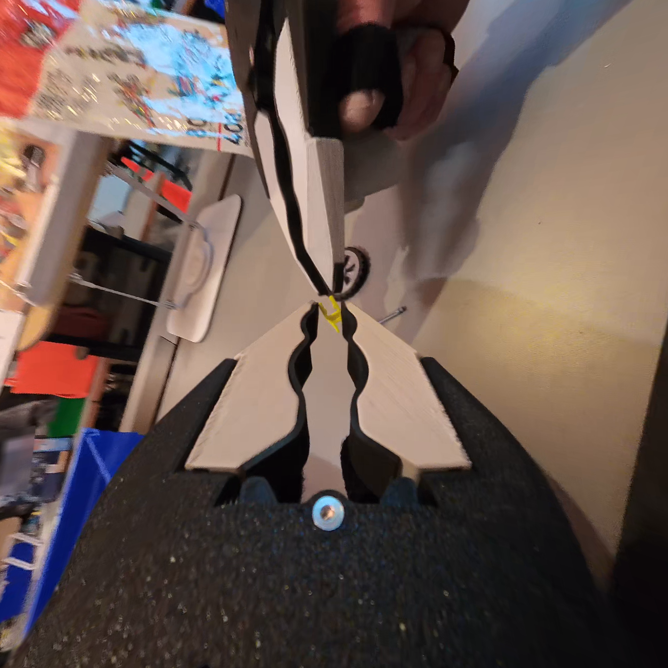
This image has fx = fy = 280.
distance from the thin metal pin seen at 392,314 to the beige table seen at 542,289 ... 3.4 in
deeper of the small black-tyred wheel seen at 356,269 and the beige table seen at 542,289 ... the small black-tyred wheel
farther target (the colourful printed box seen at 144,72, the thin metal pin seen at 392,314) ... the colourful printed box
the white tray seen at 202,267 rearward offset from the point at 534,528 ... 14.7 in
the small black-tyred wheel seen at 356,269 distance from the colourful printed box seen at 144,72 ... 13.1 in
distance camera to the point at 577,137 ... 5.8 in
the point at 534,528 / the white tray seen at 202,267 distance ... 18.3 in
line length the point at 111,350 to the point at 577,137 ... 59.5 in
